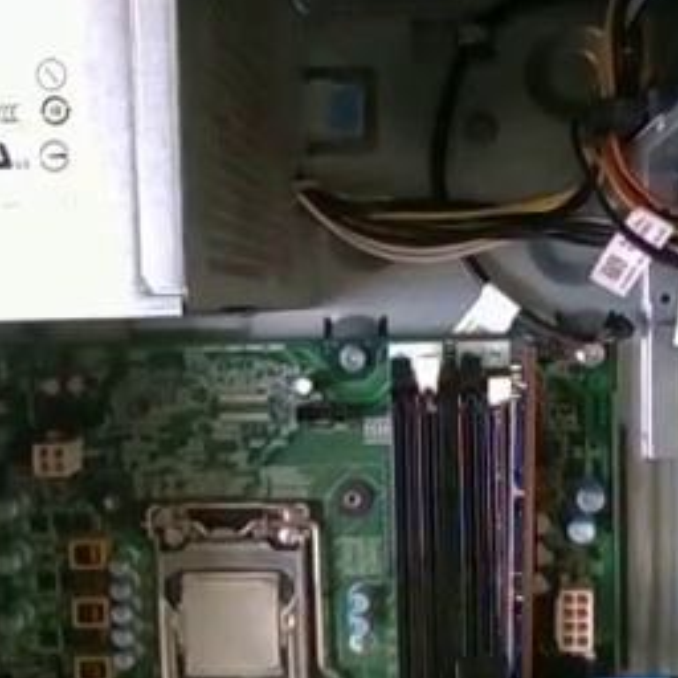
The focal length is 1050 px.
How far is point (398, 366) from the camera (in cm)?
30.8
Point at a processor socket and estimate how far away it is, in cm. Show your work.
Location: (234, 560)
Endpoints: (159, 612), (312, 609)
Span in pixels = sqrt((312 - 159)^2 + (612 - 609)^2) = 153 px
Actual span ≈ 4.7 cm
Distance from the camera = focal length * actual span / span in pixels = 1050 * 4.7 / 153 = 32.3 cm
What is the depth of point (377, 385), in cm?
32.2
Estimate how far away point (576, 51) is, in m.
0.32
